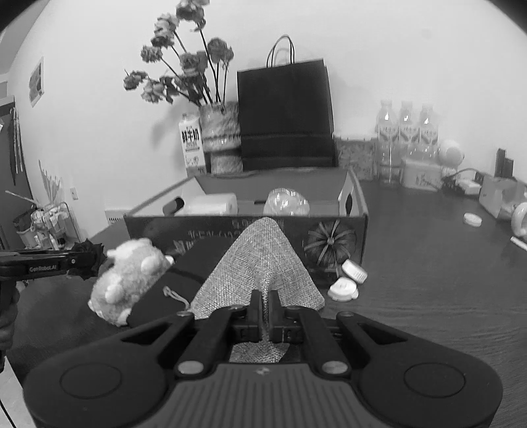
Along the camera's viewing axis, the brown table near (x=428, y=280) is 23.7 cm out.
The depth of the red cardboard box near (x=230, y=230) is 28.2 cm.
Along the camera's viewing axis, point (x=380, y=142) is 54.9 cm out.
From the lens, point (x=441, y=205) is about 42.0 cm away.
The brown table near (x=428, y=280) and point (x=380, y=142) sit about 44.4 cm from each other.
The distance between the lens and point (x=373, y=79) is 54.6 cm.
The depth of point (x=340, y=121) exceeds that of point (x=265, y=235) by 47.1 cm.
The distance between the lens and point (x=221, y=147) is 68.4 cm.
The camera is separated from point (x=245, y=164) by 69.2 cm.
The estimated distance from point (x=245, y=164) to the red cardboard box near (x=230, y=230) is 45.9 cm.
